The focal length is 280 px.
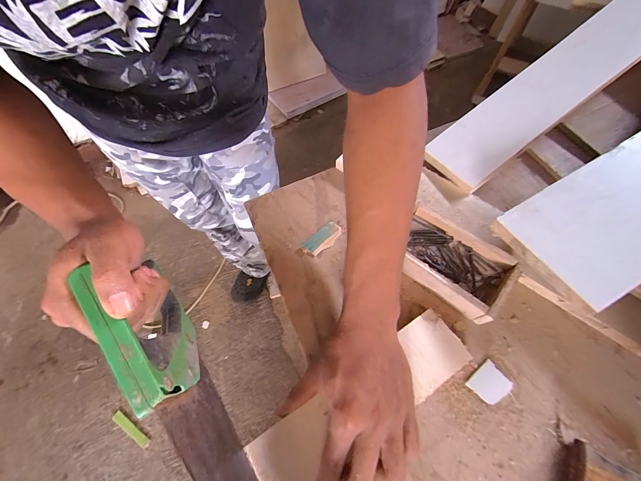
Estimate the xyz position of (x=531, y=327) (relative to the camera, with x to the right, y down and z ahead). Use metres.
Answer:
(0.243, 0.100, 0.324)

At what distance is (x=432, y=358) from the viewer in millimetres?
299

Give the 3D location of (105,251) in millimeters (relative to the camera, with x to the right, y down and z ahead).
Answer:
(-165, 9, 217)

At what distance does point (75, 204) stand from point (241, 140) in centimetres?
31.6

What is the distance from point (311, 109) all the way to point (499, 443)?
1454 mm

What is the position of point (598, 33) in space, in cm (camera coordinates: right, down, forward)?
(50.6, -37.6, 51.3)

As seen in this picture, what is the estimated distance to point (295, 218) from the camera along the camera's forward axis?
1.327 ft

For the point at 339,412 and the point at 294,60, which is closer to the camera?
the point at 339,412

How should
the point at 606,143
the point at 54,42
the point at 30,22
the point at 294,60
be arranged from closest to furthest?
the point at 30,22, the point at 54,42, the point at 606,143, the point at 294,60

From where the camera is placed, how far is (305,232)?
393mm

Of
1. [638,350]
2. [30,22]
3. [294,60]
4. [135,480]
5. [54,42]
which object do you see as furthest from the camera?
[294,60]

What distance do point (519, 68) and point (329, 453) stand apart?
4.933 feet

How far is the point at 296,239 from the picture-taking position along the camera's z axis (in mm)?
389

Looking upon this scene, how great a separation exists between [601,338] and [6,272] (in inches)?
71.40

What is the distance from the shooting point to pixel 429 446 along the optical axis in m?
0.281

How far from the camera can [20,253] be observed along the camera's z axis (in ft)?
3.998

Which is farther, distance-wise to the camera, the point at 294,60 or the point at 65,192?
the point at 294,60

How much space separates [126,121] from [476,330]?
0.578 m

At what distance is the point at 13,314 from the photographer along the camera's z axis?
43.66 inches

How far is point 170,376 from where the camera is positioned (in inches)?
8.66

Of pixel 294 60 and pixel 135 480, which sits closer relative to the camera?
pixel 135 480

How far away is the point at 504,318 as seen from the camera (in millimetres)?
331

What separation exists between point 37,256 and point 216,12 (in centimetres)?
154.8
